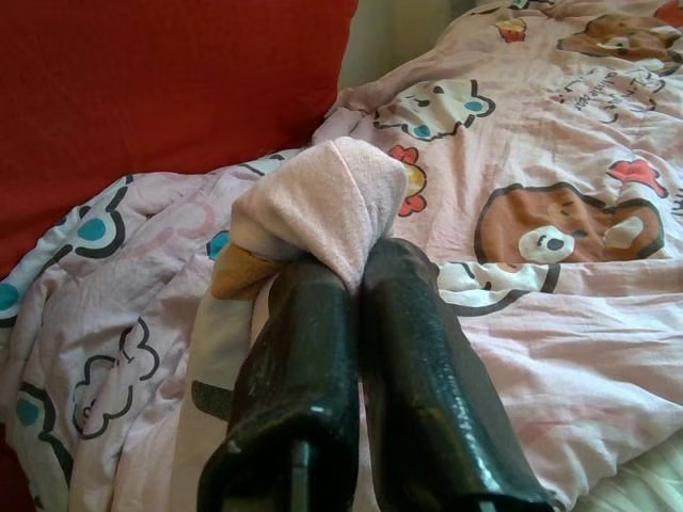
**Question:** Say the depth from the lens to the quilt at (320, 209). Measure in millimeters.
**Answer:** ~86 millimeters

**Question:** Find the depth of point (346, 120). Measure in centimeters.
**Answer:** ~75.9 centimeters

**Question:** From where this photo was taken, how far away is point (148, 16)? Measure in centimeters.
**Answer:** ~40.8 centimeters

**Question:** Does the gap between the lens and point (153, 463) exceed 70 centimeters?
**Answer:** no

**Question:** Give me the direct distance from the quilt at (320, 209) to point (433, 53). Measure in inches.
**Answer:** ~34.9 inches

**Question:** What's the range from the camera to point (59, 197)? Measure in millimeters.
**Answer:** ~453 millimeters

